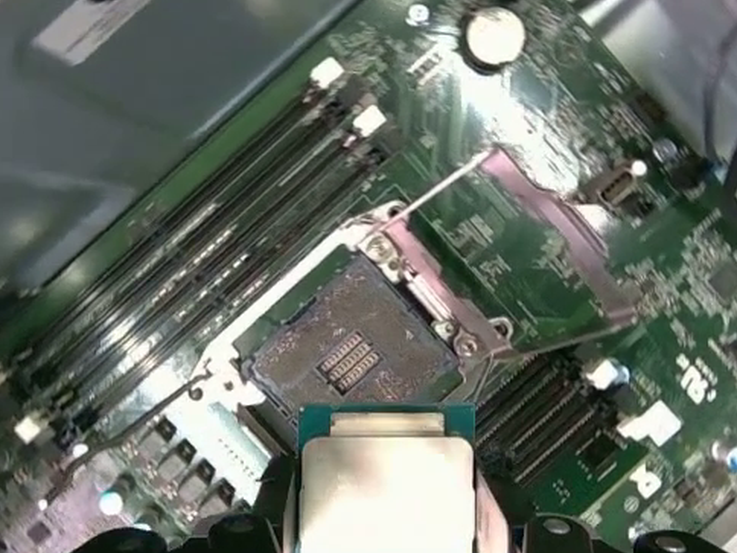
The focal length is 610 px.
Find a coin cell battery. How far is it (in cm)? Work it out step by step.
Position in the image: (494, 34)
Opposite edges: (462, 57), (518, 17)
Size in the image = √((518 - 462)² + (57 - 17)²) = 69 px
True size ≈ 2.3 cm
Depth = focal length · true size / size in the image = 610 · 2.3 / 69 = 20.3 cm
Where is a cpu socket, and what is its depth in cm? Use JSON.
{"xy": [346, 352], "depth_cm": 21.3}
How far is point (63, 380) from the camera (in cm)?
20.7
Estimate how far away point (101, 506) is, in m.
0.205
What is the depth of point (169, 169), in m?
0.210
